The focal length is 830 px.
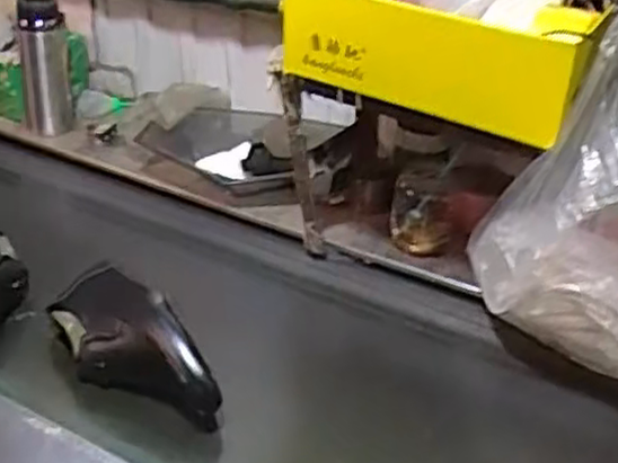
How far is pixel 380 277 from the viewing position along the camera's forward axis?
114.1cm

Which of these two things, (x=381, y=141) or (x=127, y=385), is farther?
(x=381, y=141)

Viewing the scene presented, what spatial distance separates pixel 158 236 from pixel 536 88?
594 millimetres

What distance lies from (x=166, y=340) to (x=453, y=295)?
38.9cm

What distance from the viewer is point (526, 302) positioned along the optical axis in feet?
2.99

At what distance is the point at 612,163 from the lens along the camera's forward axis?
791mm

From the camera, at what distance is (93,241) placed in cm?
125.3

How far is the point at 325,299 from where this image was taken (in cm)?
110.4

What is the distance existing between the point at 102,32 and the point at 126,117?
0.19 m

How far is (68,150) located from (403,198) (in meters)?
0.59

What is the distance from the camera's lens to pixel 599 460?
89.5 cm

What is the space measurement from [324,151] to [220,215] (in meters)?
0.20

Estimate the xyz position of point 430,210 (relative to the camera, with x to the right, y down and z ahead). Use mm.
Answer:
(168, -30, 1158)

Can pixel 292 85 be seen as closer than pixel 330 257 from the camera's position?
Yes

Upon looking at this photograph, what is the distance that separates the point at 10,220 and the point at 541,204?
853 millimetres

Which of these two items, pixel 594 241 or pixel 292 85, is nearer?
pixel 594 241

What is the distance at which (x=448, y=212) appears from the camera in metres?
1.16

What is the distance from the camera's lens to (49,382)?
968 millimetres

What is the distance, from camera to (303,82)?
102.1cm

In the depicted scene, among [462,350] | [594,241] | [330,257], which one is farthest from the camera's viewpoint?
[330,257]

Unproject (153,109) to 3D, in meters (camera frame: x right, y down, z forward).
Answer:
(-0.251, -0.197, 1.337)

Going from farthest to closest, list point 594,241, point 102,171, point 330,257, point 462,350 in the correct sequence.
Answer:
point 102,171 > point 330,257 > point 462,350 > point 594,241

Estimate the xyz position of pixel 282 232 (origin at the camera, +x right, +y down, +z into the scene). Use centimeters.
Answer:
(-4.0, 0.2, 122.5)
